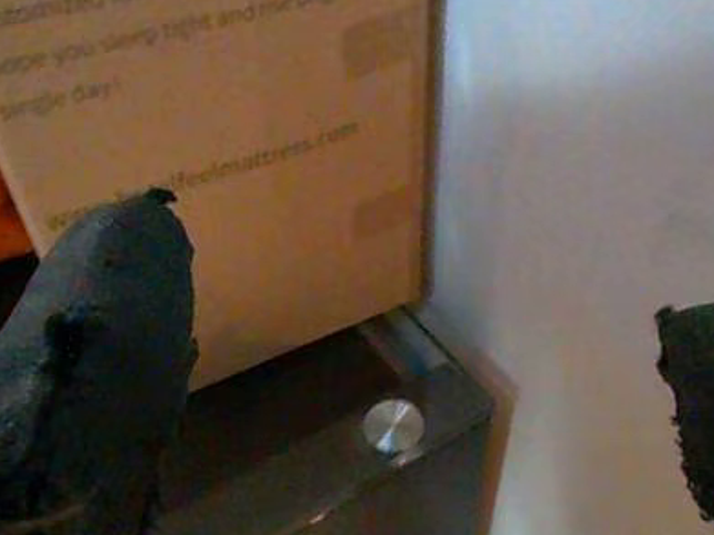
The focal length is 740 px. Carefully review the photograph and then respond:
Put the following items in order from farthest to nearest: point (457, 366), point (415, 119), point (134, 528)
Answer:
point (457, 366), point (415, 119), point (134, 528)

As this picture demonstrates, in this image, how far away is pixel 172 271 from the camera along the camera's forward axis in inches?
3.49

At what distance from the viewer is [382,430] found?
0.343 meters

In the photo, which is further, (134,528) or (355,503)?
(355,503)

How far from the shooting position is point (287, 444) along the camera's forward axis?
338 millimetres

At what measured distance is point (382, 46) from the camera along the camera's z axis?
0.286m

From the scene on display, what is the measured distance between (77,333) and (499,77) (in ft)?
0.788

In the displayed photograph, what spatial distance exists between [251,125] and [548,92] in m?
0.110

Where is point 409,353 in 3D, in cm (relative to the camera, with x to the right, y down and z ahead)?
(2.7, 4.3, 37.4)

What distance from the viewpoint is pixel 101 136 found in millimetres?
256

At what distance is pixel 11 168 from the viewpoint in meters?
0.250

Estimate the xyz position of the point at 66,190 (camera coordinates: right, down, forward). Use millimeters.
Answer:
(-103, -27, 263)

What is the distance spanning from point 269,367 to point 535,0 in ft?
0.706

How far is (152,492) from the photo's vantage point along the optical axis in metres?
0.079

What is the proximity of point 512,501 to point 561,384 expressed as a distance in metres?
0.133

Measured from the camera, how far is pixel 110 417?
6.9cm

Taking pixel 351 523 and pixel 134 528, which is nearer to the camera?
pixel 134 528

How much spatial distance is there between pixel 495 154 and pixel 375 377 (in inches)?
5.05

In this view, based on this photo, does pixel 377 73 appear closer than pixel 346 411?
Yes

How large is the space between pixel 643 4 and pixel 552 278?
0.123 meters

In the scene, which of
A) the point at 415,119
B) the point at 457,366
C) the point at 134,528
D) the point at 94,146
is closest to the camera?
the point at 134,528

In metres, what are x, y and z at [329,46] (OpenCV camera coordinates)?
(-0.010, -0.083, 0.274)

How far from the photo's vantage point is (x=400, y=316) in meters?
0.392
